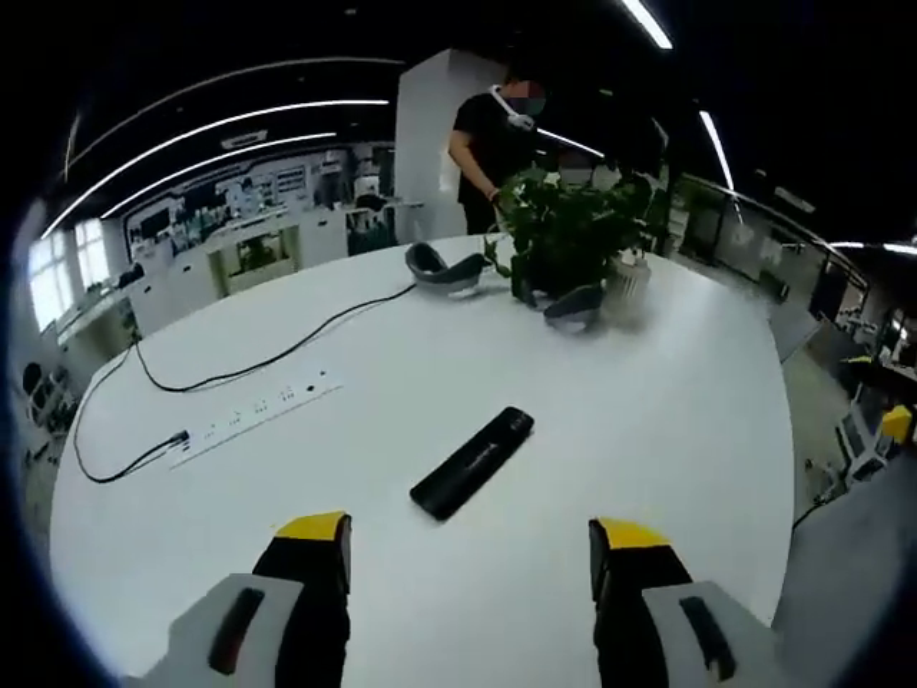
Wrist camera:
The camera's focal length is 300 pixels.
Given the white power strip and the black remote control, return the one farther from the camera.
white power strip
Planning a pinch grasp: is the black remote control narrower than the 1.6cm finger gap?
No
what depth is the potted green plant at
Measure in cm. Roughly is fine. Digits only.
47
